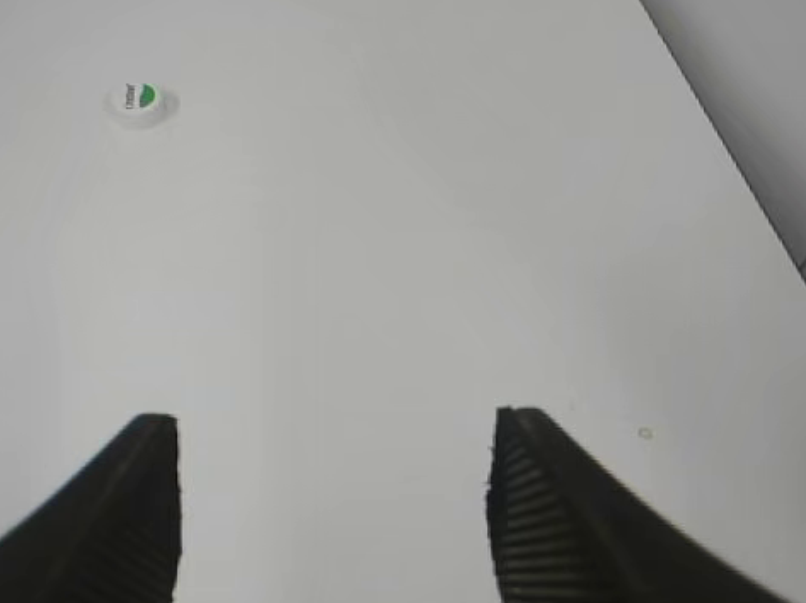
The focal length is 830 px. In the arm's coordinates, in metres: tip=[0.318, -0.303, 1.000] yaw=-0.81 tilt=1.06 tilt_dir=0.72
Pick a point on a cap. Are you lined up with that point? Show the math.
Cap: pixel (138, 97)
Where the gripper would land if lowered vertically: below the image
Gap right in the image ≈ -0.096 m
Gap up in the image ≈ 0.348 m
Image right, in the arm's axes = (cos(yaw), sin(yaw)) = (cos(-0.81), sin(-0.81)) = (0.689, -0.724)
Image up, in the arm's axes = (-sin(yaw), cos(yaw)) = (0.724, 0.689)
Move = gap right · image right + gap up · image up = -0.096 · (0.689, -0.724) + 0.348 · (0.724, 0.689) = (0.186, 0.309) m
New position = tip + move = (0.318, -0.303) + (0.186, 0.309) = (0.504, 0.006) m
Length of the move = √(0.186² + 0.309²) = 0.361 m
Lined up (within 0.02 m)? 0.361 ≥ 0.02, so no
